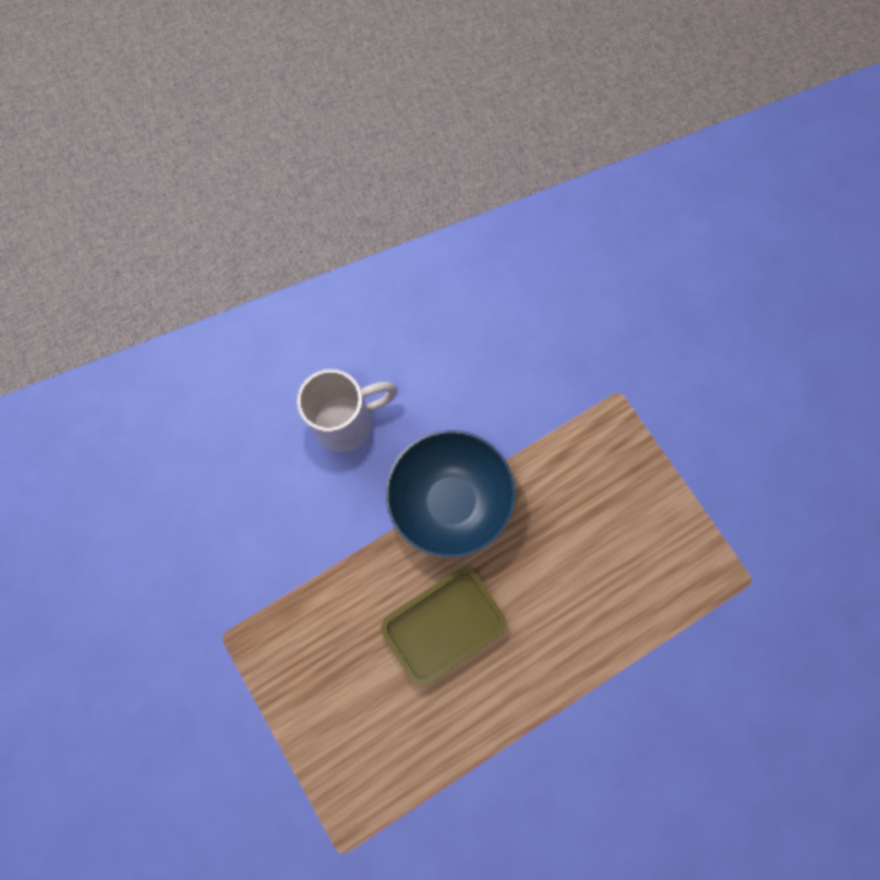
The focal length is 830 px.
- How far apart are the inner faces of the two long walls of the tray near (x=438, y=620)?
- 2.7 in
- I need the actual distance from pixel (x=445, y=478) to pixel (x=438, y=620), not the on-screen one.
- 6.0 in
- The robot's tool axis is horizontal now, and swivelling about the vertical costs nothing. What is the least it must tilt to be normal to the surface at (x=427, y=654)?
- 90°
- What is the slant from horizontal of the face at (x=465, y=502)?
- 0°
